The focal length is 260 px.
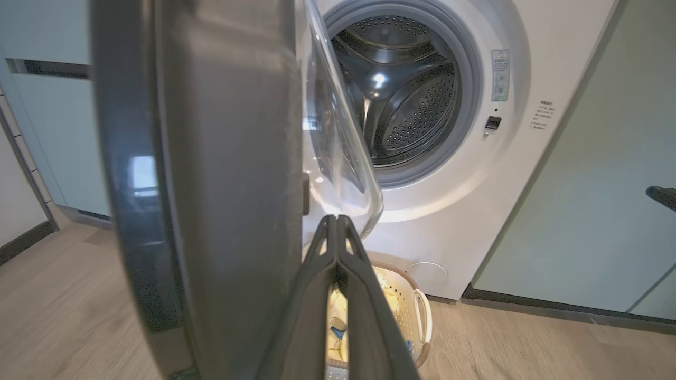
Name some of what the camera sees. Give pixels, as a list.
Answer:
- door (212, 184)

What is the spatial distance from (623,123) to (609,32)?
15.2 cm

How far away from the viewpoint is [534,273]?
0.583 m

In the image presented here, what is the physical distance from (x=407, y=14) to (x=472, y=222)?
0.408 metres

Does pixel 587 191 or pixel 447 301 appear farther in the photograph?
pixel 447 301

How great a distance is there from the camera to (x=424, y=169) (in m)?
0.513

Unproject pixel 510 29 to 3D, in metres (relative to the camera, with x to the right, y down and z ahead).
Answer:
(0.256, -0.229, 0.368)

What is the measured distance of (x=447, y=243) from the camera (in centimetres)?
57.4

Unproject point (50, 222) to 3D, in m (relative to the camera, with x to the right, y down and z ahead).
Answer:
(-0.913, 0.121, 0.784)

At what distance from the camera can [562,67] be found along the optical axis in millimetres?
371

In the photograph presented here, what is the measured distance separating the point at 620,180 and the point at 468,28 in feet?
1.299

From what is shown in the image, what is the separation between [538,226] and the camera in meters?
0.517

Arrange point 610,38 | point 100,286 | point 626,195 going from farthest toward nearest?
point 100,286, point 626,195, point 610,38

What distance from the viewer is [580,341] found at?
2.070 ft

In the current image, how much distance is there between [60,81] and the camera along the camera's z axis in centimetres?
53.4

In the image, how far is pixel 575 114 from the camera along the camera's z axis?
15.82 inches

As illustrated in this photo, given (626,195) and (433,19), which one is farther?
(626,195)

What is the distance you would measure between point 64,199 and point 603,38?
1.278 metres
